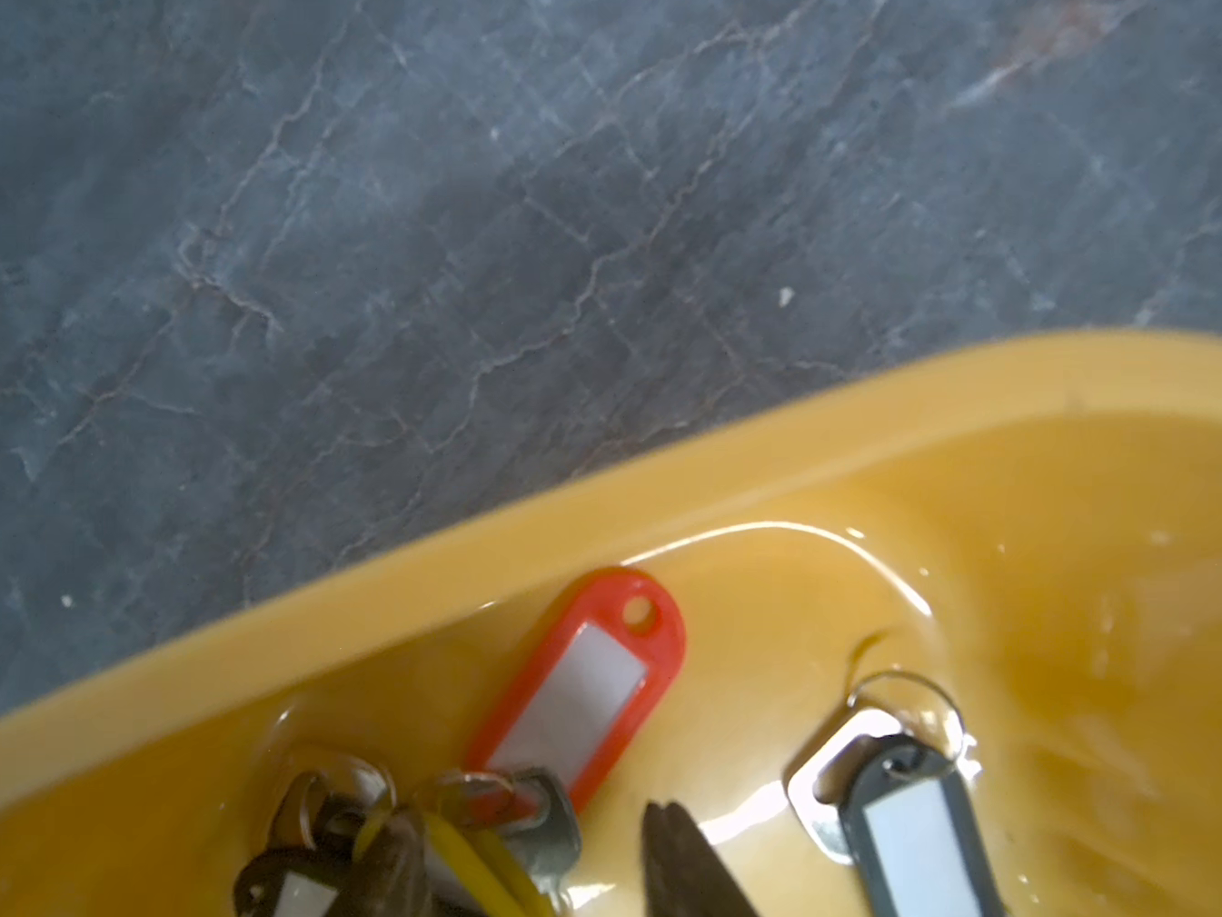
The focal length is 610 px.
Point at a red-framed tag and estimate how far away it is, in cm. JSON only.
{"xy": [567, 719], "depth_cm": 10.5}
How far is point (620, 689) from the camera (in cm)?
10.5
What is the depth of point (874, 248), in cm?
10.8
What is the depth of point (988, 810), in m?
0.109
